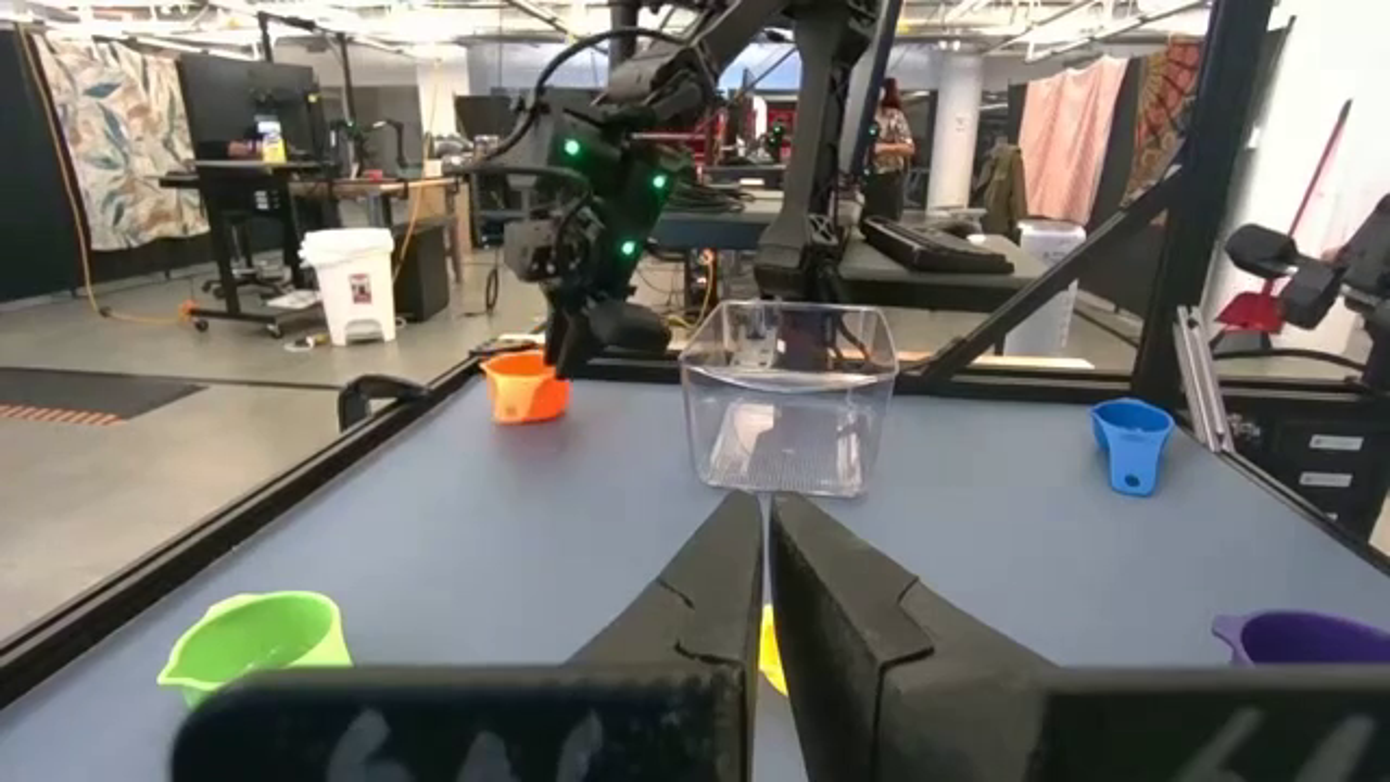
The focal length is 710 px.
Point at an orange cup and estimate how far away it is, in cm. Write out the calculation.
Pixel: (528, 394)
Edges: (490, 391), (568, 382)
Apparent span = √((568 − 490)² + (391 − 382)²) = 79 px
Real span ≈ 7.3 cm
Depth = focal length × real span ÷ apparent span = 710 × 7.3 ÷ 79 = 65.6 cm
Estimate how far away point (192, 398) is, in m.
2.972
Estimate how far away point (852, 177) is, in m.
0.706
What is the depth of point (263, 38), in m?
4.130
